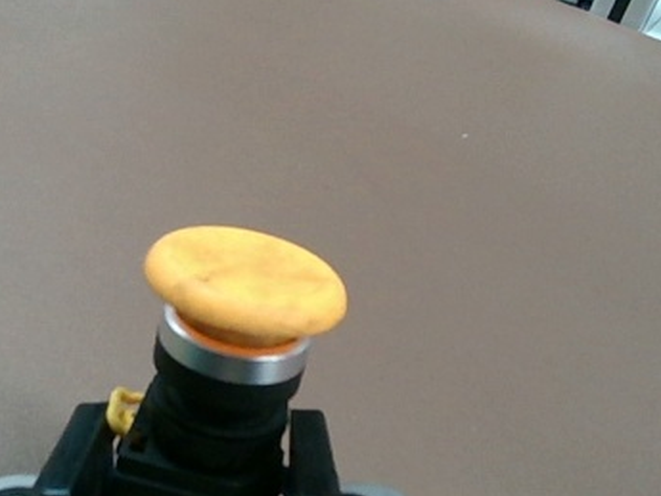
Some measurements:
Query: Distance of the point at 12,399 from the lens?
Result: Around 19.9 cm
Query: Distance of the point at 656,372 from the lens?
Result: Around 28.1 cm
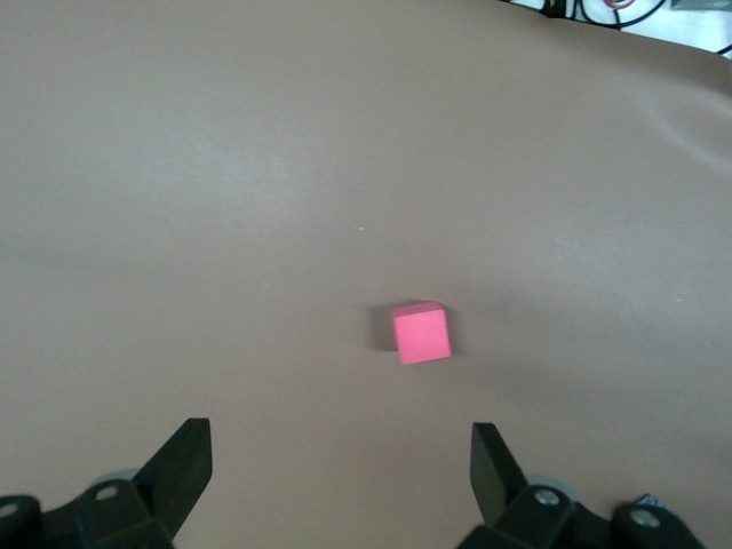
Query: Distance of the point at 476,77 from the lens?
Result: Around 55.7 cm
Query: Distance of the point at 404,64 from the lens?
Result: Around 55.5 cm
